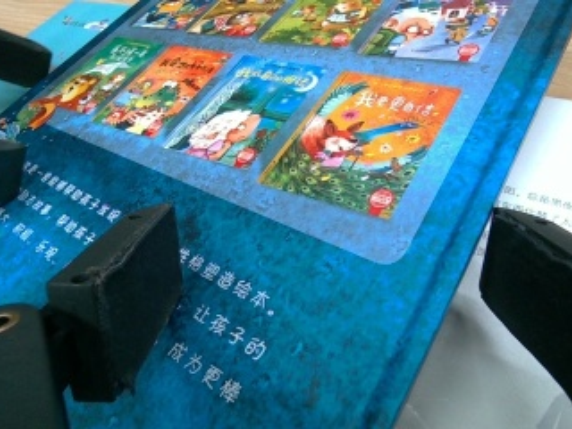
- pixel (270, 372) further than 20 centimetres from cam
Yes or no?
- No
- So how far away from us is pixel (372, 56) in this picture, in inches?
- Estimated at 5.2 inches.
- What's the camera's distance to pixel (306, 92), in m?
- Pixel (306, 92) sits about 0.137 metres away.
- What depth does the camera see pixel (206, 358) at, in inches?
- Pixel (206, 358) sits about 3.2 inches away.
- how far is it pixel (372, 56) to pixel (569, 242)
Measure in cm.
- Roughly 8.8 centimetres in a straight line.
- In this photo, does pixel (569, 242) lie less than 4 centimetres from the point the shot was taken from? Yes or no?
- No
